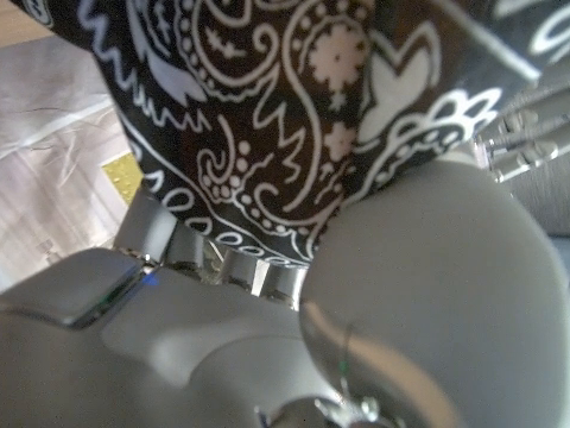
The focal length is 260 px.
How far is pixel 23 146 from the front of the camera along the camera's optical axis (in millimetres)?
321

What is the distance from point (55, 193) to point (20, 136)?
75 mm

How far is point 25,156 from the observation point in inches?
12.73

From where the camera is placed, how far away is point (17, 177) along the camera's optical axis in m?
0.32

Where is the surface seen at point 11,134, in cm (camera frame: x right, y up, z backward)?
(-35.2, 9.4, -31.4)

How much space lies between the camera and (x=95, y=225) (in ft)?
1.17

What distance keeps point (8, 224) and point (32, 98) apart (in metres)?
0.16

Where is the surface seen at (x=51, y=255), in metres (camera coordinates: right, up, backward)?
(-0.326, -0.053, -0.340)

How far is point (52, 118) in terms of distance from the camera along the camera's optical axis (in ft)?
1.10

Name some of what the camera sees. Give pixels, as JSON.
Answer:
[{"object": "cloth", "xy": [271, 108]}]

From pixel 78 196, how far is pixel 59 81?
144 mm

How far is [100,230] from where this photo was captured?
0.36 meters

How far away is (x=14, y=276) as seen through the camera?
32.3 cm

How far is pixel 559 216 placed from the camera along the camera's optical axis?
67.69 inches
